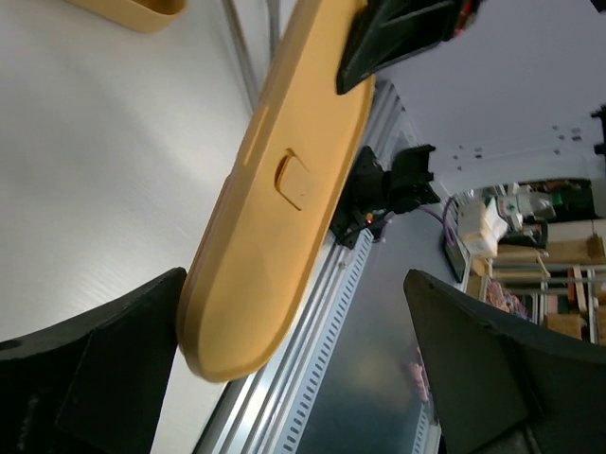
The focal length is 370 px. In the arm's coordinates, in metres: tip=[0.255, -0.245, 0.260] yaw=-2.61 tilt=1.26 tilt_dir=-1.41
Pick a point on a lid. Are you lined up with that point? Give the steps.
Lid: pixel (275, 208)
Spot straight below the gripper: (252, 281)
Error right in the picture: about 0.005 m
Error up in the picture: about 0.034 m
Picture right, in the arm's axes = (cos(yaw), sin(yaw)) = (cos(-2.61), sin(-2.61)) = (-0.862, -0.507)
Picture up, in the arm's axes = (-sin(yaw), cos(yaw)) = (0.507, -0.862)
Move = error right * picture right + error up * picture up = 0.005 * (-0.862, -0.507) + 0.034 * (0.507, -0.862) = (0.013, -0.032) m
New position = tip + move = (0.255, -0.245) + (0.013, -0.032) = (0.268, -0.277) m
Distance to move = sqrt(0.013^2 + (-0.032)^2) = 0.035 m
Lined up (within 0.02 m)? 0.035 >= 0.02, so no
